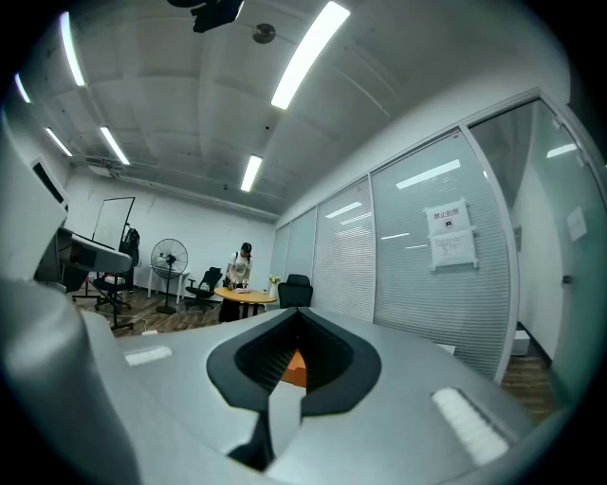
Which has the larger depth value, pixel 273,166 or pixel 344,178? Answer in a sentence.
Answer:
Seen from the camera, of pixel 273,166 and pixel 344,178 the further one is pixel 273,166.
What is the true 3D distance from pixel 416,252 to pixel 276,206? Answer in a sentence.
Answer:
Pixel 276,206 lies at a distance from pixel 416,252 of about 3.90 meters.
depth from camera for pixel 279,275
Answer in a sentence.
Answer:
Measured from the camera, pixel 279,275 is 3.16 meters away.
